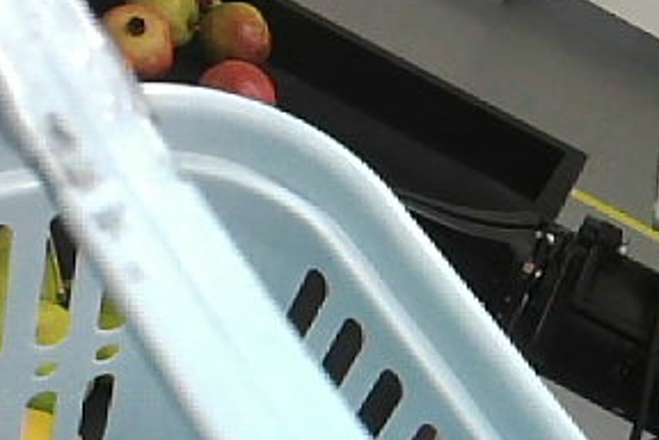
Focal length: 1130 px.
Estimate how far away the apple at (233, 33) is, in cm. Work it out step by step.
Real size: about 7.1 cm
Edges: (200, 33), (268, 33)
Size in the image = 268 - 200 = 68 px
Distance = focal length * real size / size in the image = 1130 * 7.1 / 68 = 118.0 cm
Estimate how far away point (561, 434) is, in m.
0.240
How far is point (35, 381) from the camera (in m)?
0.313
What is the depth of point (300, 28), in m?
1.289
